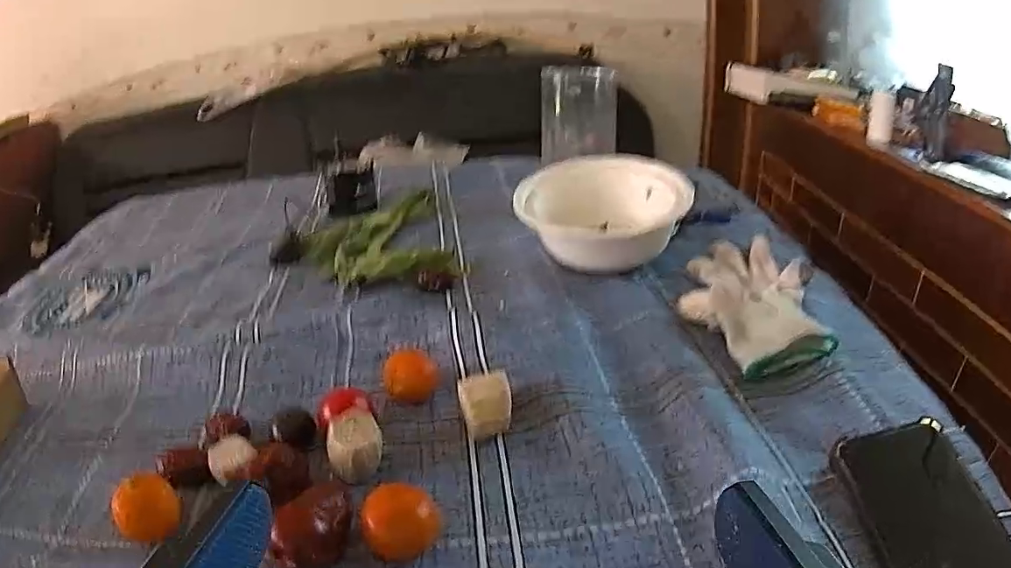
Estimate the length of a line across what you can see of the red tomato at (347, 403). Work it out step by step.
True span ≈ 2.9 cm
Endpoints: (316, 415), (367, 396)
Apparent span = √((367 − 316)² + (415 − 396)²) = 54 px
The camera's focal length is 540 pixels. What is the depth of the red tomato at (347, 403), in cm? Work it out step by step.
Depth = focal length × true span / apparent span = 540 × 2.9 / 54 = 29.0 cm
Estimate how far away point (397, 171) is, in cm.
68.1
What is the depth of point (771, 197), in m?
0.96
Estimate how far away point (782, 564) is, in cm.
7.3
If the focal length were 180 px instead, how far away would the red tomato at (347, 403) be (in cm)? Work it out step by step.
Depth = focal length × true span / apparent span = 180 × 2.9 / 54 = 9.7 cm
